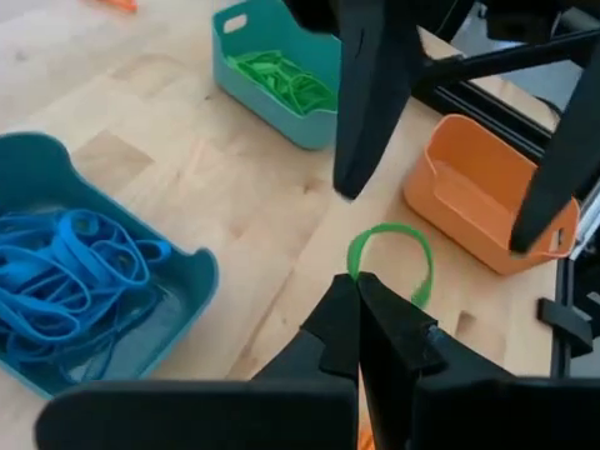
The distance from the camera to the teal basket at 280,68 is 39.4 cm.
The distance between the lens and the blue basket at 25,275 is 22.1 cm.
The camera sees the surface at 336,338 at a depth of 6.9 cm.
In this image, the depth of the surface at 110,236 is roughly 26.3 cm.
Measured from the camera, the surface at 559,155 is 9.0 cm away.
